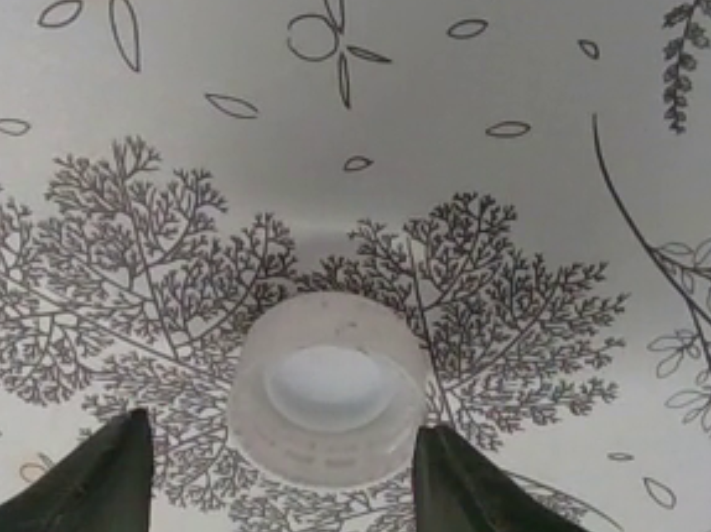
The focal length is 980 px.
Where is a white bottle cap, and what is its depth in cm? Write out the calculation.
Location: (333, 372)
Edges: (305, 486), (355, 297)
Apparent size = sqrt((355 - 305)**2 + (486 - 297)**2) = 196 px
Physical size ~ 3.3 cm
Depth = focal length * physical size / apparent size = 980 * 3.3 / 196 = 16.5 cm
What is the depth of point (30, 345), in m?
0.166
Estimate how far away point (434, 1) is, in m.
0.125
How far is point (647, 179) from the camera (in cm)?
13.6
